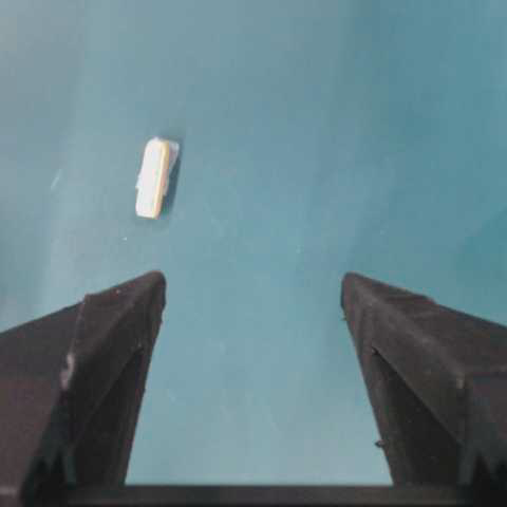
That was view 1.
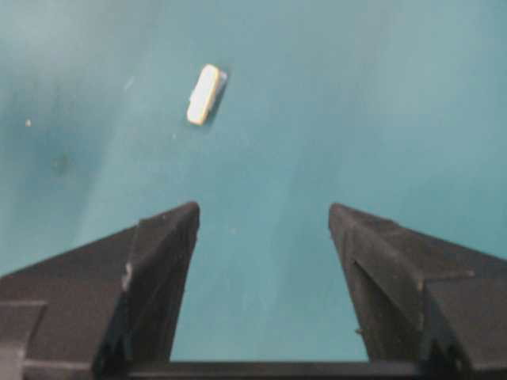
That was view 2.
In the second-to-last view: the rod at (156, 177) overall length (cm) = 2.5
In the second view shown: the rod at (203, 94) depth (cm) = 20.7
